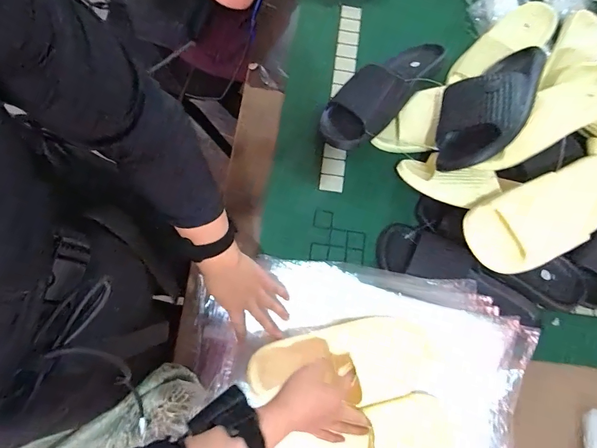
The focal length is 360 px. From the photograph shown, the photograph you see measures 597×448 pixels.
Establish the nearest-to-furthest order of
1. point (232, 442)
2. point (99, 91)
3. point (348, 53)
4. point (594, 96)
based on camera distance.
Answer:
1. point (99, 91)
2. point (232, 442)
3. point (594, 96)
4. point (348, 53)

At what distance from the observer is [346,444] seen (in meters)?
0.511

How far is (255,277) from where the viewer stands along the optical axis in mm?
495

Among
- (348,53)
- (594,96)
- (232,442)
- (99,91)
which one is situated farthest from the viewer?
(348,53)

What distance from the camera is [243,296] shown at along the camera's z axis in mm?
499

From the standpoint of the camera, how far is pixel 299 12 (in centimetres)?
70.9

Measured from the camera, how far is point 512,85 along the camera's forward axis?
48.1 cm

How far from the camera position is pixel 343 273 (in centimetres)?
56.0

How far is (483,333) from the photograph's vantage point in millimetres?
514

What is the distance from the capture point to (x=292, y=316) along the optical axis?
1.841 ft

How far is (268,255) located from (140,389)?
0.835 feet

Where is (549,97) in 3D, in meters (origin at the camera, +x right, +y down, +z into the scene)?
(0.377, -0.190, 0.547)

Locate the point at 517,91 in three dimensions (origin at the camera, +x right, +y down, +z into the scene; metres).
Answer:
(0.283, -0.171, 0.470)

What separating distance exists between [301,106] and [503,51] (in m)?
0.355

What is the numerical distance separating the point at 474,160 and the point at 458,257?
13.9 centimetres

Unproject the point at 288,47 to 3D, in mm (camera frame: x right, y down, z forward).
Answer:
(-18, -340, 703)

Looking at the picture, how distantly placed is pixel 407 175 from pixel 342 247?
0.152 m

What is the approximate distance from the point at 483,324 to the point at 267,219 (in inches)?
13.99

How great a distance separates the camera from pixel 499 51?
624 millimetres

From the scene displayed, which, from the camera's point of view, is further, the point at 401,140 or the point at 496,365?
the point at 401,140

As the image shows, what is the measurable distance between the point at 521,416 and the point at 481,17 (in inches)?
27.92

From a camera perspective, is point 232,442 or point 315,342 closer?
point 232,442

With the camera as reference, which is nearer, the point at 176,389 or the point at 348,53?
the point at 176,389
